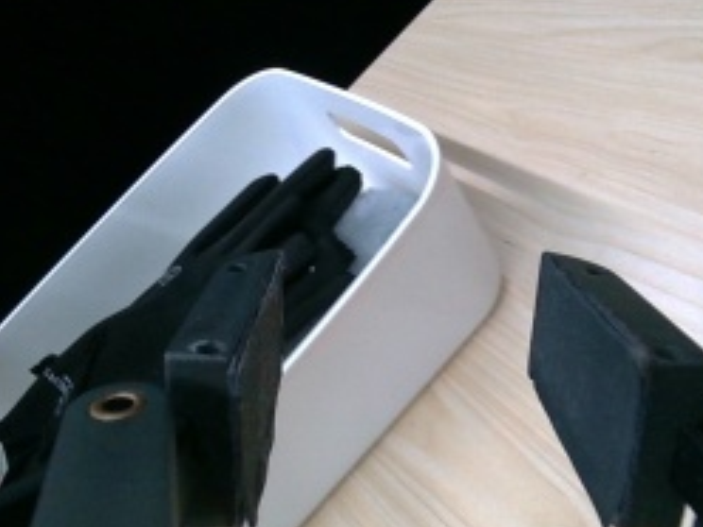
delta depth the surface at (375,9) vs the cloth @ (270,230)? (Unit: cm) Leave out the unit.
74.7
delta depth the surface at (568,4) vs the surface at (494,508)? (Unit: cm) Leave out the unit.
15.8
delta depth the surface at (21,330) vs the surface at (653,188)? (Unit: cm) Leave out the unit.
7.2
